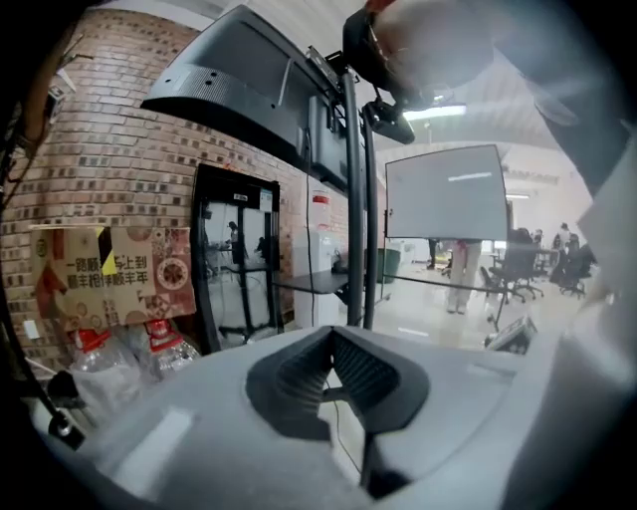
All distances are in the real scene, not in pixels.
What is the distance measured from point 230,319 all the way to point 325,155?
65.5 centimetres

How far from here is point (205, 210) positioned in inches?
16.28

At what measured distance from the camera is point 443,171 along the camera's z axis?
1.042 meters

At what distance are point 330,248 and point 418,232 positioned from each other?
2.880 ft

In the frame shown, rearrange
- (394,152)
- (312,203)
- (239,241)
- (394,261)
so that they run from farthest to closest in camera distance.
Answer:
(394,152)
(394,261)
(312,203)
(239,241)

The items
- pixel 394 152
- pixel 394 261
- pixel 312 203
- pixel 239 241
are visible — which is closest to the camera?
pixel 239 241

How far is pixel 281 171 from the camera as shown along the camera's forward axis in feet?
3.526

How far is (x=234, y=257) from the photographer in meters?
0.509

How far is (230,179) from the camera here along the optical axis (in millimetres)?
467

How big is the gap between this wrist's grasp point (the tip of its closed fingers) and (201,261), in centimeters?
50.4

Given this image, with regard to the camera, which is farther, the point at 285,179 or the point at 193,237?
the point at 285,179

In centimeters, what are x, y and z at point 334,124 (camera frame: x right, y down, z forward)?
(4.9, -47.4, 44.3)

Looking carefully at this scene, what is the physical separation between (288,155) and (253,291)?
1.656 ft

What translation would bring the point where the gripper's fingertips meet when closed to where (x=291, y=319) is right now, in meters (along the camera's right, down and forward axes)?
(-0.279, 0.526, 1.158)

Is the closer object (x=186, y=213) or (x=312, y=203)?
(x=186, y=213)

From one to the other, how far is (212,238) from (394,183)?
63.85 inches

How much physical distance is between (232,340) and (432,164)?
1932 mm

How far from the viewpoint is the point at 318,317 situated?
1.021 meters

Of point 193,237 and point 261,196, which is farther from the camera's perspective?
point 261,196

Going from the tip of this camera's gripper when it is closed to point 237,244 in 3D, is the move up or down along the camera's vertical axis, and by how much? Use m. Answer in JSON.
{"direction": "up", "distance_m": 0.091}

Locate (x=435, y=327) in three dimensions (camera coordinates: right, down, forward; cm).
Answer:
(96.1, 61.5, 101.7)

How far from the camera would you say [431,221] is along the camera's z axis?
3.837 feet

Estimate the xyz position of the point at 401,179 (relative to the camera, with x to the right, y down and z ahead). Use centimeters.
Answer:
(81.4, -76.2, 133.2)

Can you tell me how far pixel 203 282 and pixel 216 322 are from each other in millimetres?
155

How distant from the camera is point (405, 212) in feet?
4.377

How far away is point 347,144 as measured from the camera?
0.410 metres

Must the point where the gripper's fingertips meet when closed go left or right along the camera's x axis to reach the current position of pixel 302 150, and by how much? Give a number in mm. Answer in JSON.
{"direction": "left", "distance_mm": 59}
